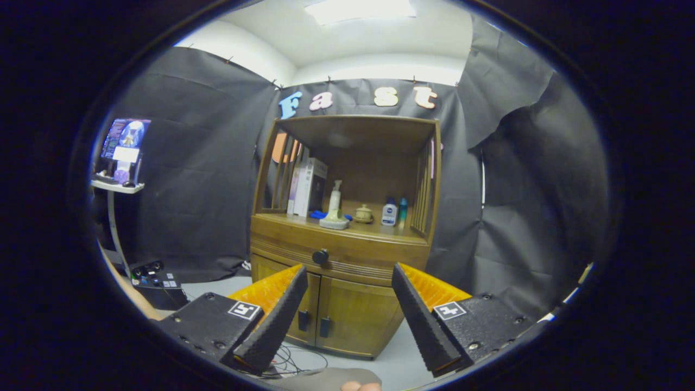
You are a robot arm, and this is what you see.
**Question:** how far is it the spot at pixel <446, 190> to the spot at pixel <360, 170>
A. 44.5 inches
B. 86.2 inches
C. 22.9 inches
**Answer:** C.

**Question:** which is nearer, the spot at pixel <316, 310> or the spot at pixel <368, 156>
A. the spot at pixel <316, 310>
B. the spot at pixel <368, 156>
**Answer:** A.

**Question:** What's the distance from my viewpoint to the spot at pixel <397, 260>?
A. 23.4 inches
B. 16.4 inches
C. 11.4 inches
**Answer:** B.

**Question:** Report the depth value at the spot at pixel <446, 190>.
A. 141.0 inches
B. 74.1 inches
C. 38.9 inches
**Answer:** C.

